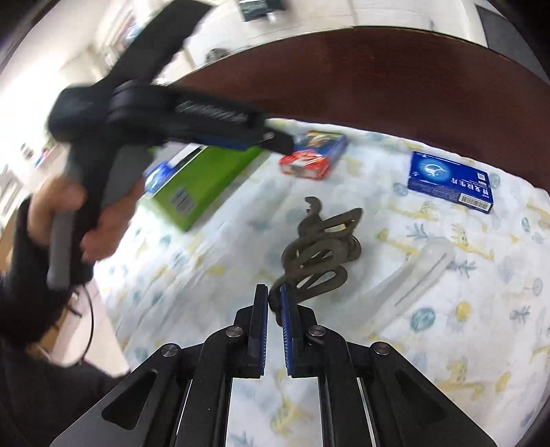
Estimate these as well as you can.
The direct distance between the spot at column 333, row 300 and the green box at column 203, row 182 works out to 20.5 cm.
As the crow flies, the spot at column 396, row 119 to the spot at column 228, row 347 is 27.6 cm.
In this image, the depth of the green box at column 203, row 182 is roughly 25.4 cm.
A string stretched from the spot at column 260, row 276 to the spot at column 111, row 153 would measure 14.6 cm.
